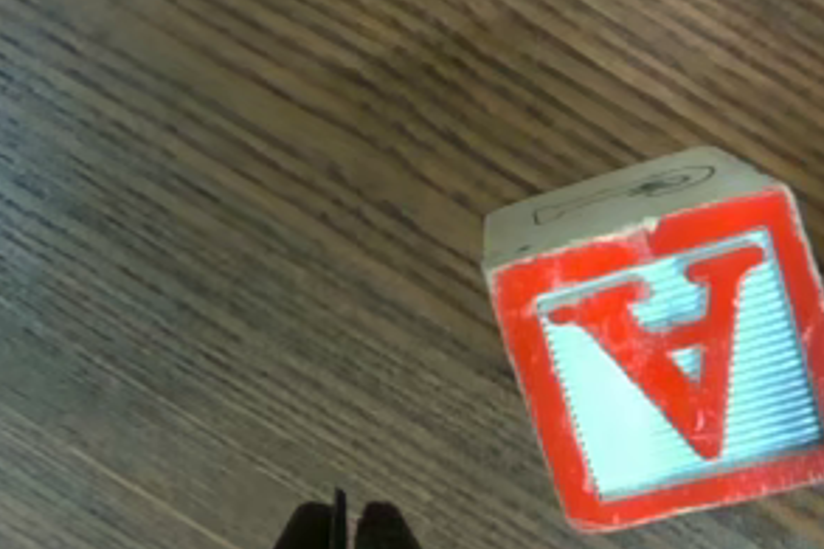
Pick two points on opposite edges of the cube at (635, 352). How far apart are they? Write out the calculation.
Real size ≈ 2.9 cm
Endpoints: (522, 388), (823, 293)
Size in pixels = √((823 − 522)² + (388 − 293)²) = 316 px
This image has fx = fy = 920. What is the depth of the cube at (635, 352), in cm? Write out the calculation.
Distance = focal length × real size / size in pixels = 920 × 2.9 / 316 = 8.4 cm
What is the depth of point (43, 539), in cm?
13.7
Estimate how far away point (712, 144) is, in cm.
11.1
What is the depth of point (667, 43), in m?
0.11
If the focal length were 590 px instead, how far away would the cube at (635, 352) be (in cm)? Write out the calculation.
Distance = focal length × real size / size in pixels = 590 × 2.9 / 316 = 5.4 cm
